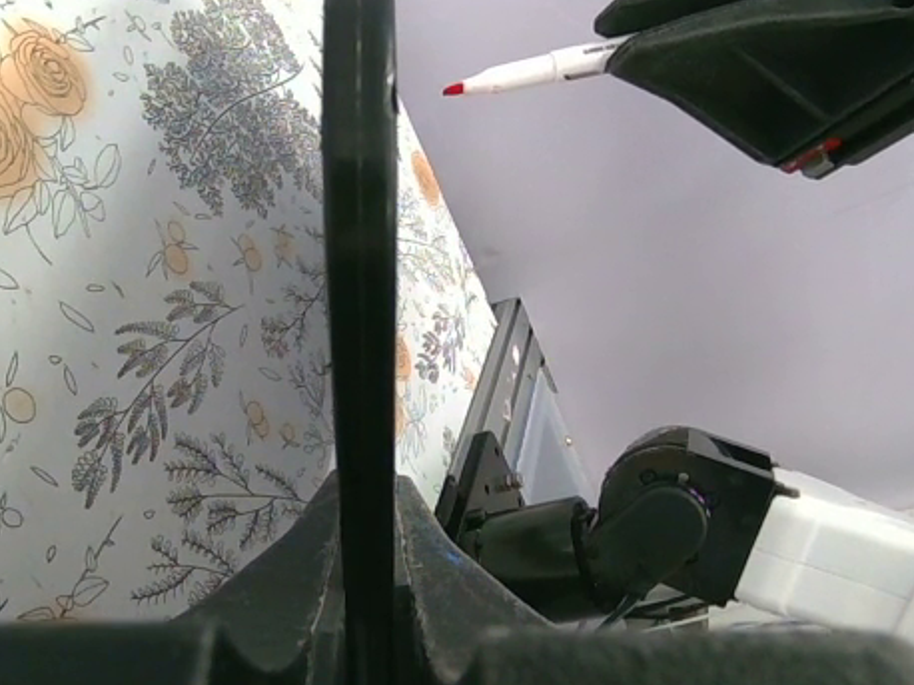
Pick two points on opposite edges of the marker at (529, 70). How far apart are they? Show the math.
Physical size ≈ 4.7 cm
Opposite edges: (458, 82), (609, 57)
Size in pixels = √((609 - 458)² + (82 - 57)²) = 153 px
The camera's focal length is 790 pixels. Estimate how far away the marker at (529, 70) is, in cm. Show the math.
Depth = focal length × physical size / size in pixels = 790 × 4.7 / 153 = 24.3 cm
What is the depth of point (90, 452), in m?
0.209
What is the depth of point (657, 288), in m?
0.620
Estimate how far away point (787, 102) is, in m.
0.253
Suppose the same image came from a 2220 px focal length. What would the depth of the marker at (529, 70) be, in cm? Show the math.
Depth = focal length × physical size / size in pixels = 2220 × 4.7 / 153 = 68.2 cm
